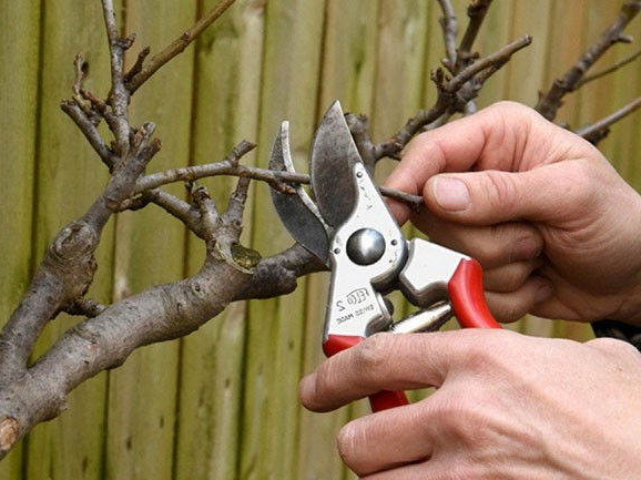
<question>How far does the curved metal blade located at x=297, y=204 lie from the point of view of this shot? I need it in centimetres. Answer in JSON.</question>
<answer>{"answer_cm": 82.1}</answer>
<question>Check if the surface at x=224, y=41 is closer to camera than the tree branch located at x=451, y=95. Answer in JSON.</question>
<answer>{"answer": false}</answer>
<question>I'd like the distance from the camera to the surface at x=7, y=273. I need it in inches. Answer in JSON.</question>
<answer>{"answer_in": 39.1}</answer>
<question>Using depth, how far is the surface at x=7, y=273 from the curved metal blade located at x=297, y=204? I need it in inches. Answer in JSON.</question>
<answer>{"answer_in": 9.1}</answer>
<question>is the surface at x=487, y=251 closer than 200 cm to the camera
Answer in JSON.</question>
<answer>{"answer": true}</answer>
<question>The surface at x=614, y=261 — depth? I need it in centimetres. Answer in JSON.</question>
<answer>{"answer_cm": 91.3}</answer>
